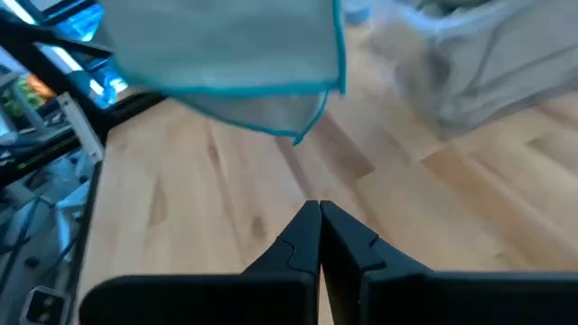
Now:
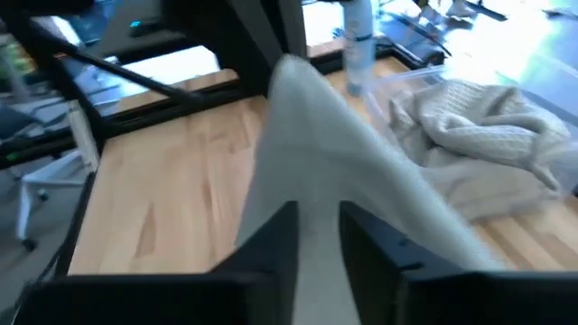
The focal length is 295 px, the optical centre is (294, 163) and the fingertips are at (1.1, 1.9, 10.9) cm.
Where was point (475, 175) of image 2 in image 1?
[518, 9]
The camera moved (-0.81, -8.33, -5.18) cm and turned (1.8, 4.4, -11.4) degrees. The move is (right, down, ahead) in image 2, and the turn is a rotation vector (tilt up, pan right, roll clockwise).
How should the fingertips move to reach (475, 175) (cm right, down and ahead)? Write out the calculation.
Same point in image 1: (518, 9)
Lens distortion: small
Corrected for the turn = (518, 9) rotated by (-1.8, -4.4, 11.4) degrees = (505, 70)
Disparity in y = 70 - 175 = -105 px
Pixels from centre = 70 - 163 = -93 px
Depth = (focal length · move down - pixels from centre · move ahead) / disparity = (295 · (-8.33) - (-93) · (-5.18)) / (-105) = (-2457.35 - 481.74) / (-105) = -2939.09 / (-105) = 28.0 cm
Right of the camera = (x - centre x) · depth / focal length = (475 - 294) · 28.0 / 295 = 17.2 cm
Down from the camera = (y - centre y) · depth / focal length = (175 - 163) · 28.0 / 295 = 1.1 cm
From the fingertips = (right, down, depth) - fingertips = (17.2, 1.1, 28.0) - (1.1, 1.9, 10.9) = (16.1, -0.8, 17.1) cm
Would the fingertips close on that exact spot? no
